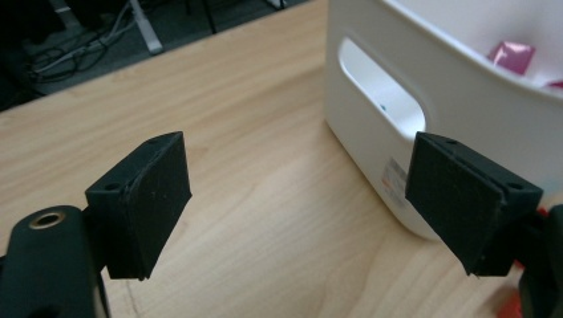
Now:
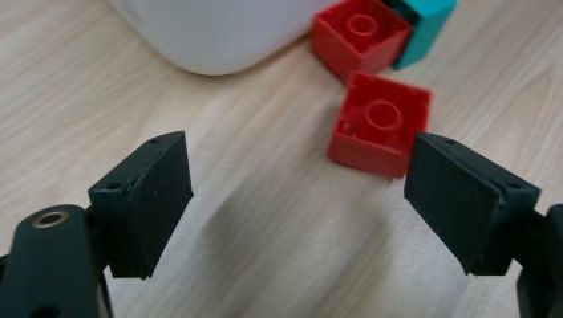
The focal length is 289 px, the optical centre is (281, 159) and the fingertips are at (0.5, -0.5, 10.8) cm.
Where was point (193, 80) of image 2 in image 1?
[404, 232]
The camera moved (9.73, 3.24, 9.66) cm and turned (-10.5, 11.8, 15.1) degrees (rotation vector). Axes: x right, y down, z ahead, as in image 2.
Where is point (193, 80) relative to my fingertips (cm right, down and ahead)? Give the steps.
In image 1: (404, 232)
Lens distortion: small
Without the rotation = (404, 232) rotated by (10.5, -11.8, -15.1) degrees = (344, 151)
Shift in x = 344 - 193 = 151 px
Pixels from centre = 344 - 281 = 63 px
Depth = (focal length * move right - pixels from centre * move ahead) / shift = (289 * 9.73 - 63 * 9.66) / 151 = (2811.97 - 608.58) / 151 = 2203.39 / 151 = 14.6 cm
Right of the camera = (x - centre x) * depth / focal length = (193 - 281) * 14.6 / 289 = -4.4 cm
Down from the camera = (y - centre y) * depth / focal length = (80 - 159) * 14.6 / 289 = -4.0 cm
Offset = (right, down, depth) - fingertips = (-4.4, -4.0, 14.6) - (0.5, -0.5, 10.8) = (-4.9, -3.5, 3.8) cm
Would the fingertips close on that exact spot? no
